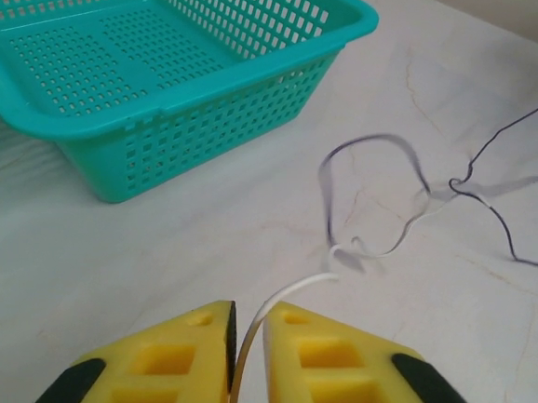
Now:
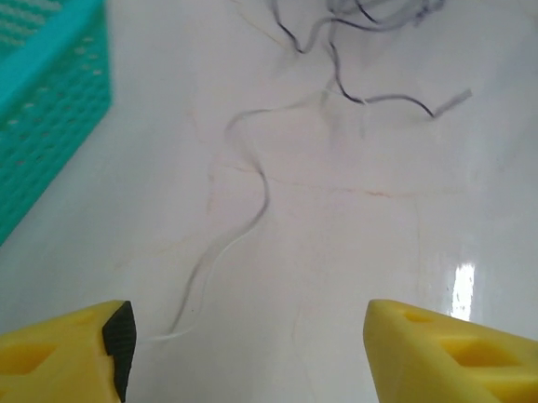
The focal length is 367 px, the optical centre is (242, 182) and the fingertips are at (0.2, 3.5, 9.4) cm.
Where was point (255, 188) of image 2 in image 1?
[392, 224]
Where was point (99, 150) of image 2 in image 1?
[271, 145]
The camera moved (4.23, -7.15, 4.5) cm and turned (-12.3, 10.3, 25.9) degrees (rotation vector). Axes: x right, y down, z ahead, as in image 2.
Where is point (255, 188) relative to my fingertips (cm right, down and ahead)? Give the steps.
Match in image 1: (392, 224)
Lens distortion: small
Without the rotation = (392, 224) rotated by (12.3, -10.3, -25.9) degrees = (309, 94)
Shift in y = 94 − 188 = -94 px
Pixels from centre = 94 − 182 = -88 px
Depth = (focal length × move down − pixels from centre × move ahead) ÷ shift = (367 × (-7.15) − (-88) × 4.5) ÷ (-94) = (-2624.05 − (-396)) ÷ (-94) = -2228.05 ÷ (-94) = 23.7 cm
Right of the camera = (x − centre x) × depth ÷ focal length = (255 − 242) × 23.7 ÷ 367 = 0.8 cm
Down from the camera = (y − centre y) × depth ÷ focal length = (188 − 182) × 23.7 ÷ 367 = 0.4 cm
Offset = (right, down, depth) − fingertips = (0.8, 0.4, 23.7) − (0.2, 3.5, 9.4) = (0.6, -3.1, 14.3) cm
Between the fingers? no
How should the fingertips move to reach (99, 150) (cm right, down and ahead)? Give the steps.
Match in image 1: (271, 145)
Lens distortion: small
Without the rotation = (271, 145) rotated by (12.3, -10.3, -25.9) degrees = (168, 70)
Shift in y = 70 − 150 = -80 px
Pixels from centre = 70 − 182 = -112 px
Depth = (focal length × move down − pixels from centre × move ahead) ÷ shift = (367 × (-7.15) − (-112) × 4.5) ÷ (-80) = (-2624.05 − (-504)) ÷ (-80) = -2120.05 ÷ (-80) = 26.5 cm
Right of the camera = (x − centre x) × depth ÷ focal length = (99 − 242) × 26.5 ÷ 367 = -10.3 cm
Down from the camera = (y − centre y) × depth ÷ focal length = (150 − 182) × 26.5 ÷ 367 = -2.3 cm
Offset = (right, down, depth) − fingertips = (-10.3, -2.3, 26.5) − (0.2, 3.5, 9.4) = (-10.5, -5.8, 17.1) cm
Between the fingers? no
